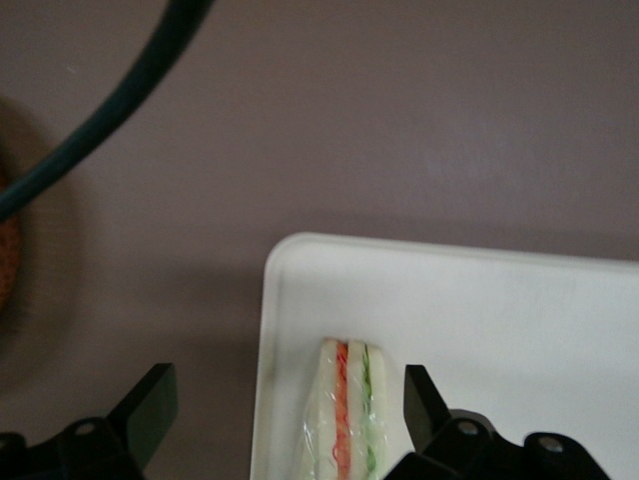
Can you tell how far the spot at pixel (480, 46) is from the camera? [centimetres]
About 28.5 cm
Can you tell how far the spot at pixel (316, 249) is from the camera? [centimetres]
About 30.7 cm
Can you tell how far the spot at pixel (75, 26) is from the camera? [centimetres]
About 32.7 cm
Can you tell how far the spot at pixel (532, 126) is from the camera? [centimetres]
About 28.4 cm
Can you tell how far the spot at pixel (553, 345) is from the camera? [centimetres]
About 28.9 cm
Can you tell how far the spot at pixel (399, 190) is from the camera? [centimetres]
About 29.9 cm
